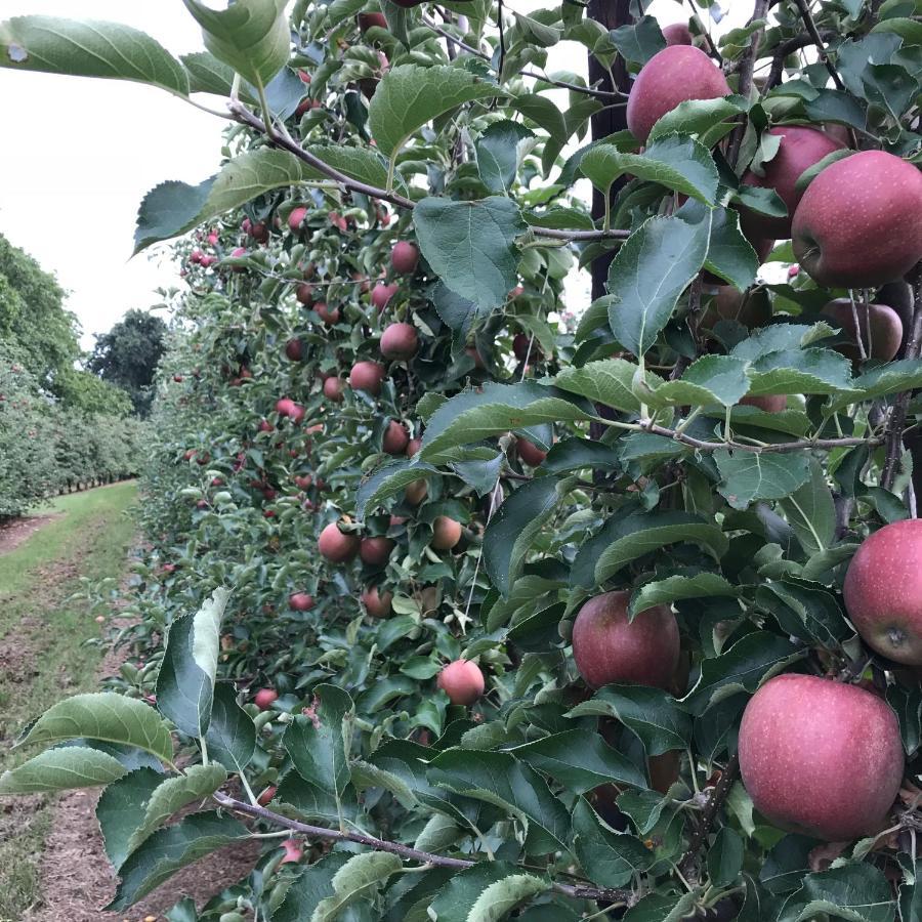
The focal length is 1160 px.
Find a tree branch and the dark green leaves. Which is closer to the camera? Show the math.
Tree branch: at (403, 849), depth ≈ 66.1 cm
Dark green leaves: at (653, 278), depth ≈ 59.7 cm
Compare the depths: 59.7 < 66.1
Answer: dark green leaves
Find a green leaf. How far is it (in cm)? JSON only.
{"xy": [494, 414], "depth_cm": 57.1}
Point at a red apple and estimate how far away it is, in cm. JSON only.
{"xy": [821, 756], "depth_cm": 55.8}
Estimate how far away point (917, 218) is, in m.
0.614
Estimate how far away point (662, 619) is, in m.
0.681
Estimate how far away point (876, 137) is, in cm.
66.7
